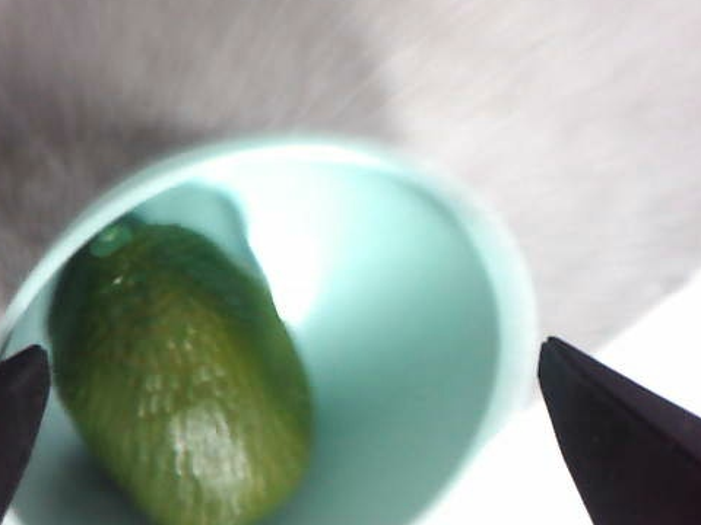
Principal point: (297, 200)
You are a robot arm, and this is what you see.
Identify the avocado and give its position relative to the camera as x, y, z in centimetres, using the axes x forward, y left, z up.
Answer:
13.8, 2.4, -3.8
